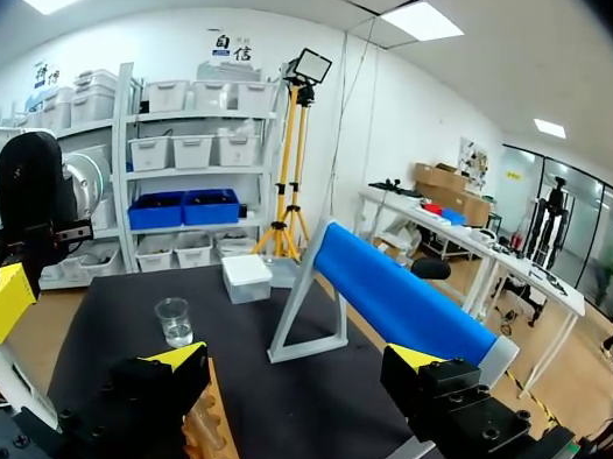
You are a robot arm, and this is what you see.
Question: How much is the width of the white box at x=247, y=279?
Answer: approximately 119 millimeters

